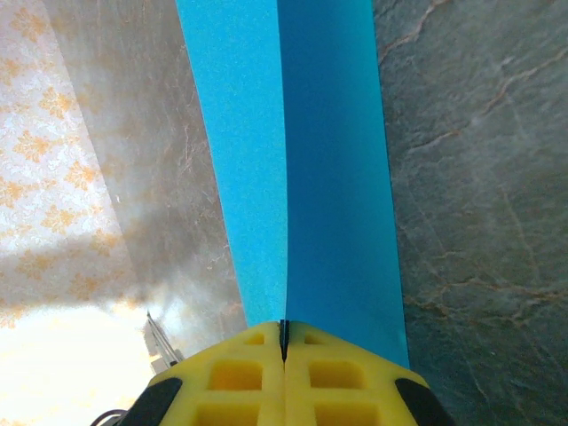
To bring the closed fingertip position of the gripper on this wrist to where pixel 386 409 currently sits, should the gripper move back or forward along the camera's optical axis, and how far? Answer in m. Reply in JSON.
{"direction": "back", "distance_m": 0.037}

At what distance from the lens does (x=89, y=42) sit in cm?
34.4

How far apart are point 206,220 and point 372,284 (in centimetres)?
13.4

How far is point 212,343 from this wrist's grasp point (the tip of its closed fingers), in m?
0.217

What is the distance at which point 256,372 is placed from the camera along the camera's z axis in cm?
7.2

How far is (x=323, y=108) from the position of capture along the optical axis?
79mm

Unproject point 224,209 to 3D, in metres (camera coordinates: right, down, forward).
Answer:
(-0.029, 0.000, 0.159)

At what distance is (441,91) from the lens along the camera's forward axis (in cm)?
6.3

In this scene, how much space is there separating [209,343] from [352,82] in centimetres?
28.2

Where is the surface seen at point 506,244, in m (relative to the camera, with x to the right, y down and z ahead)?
(0.039, 0.006, 0.061)

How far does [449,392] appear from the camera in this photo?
8.4cm

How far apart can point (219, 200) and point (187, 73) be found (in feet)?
0.199

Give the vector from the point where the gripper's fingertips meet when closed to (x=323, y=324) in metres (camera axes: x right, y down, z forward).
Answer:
(0.010, -0.004, 0.002)

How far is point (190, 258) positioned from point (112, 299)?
56.4 cm

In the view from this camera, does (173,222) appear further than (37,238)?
No

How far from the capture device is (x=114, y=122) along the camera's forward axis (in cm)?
35.5

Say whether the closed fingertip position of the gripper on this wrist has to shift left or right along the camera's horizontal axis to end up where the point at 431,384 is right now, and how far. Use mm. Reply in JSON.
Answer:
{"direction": "right", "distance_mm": 36}

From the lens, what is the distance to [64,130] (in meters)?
0.661

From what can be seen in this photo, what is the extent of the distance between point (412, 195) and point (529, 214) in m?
0.023

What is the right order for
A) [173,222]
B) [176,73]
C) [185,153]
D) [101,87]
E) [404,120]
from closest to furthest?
1. [404,120]
2. [176,73]
3. [185,153]
4. [173,222]
5. [101,87]

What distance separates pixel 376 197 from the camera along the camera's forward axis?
0.261 feet

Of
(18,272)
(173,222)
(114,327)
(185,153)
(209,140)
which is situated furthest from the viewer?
(114,327)

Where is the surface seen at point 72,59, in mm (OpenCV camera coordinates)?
(-309, -216, 493)

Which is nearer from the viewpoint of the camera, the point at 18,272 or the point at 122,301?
the point at 18,272

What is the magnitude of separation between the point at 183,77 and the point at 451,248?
0.472 ft

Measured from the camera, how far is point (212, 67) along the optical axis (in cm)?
12.5

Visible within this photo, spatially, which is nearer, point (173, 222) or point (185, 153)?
point (185, 153)
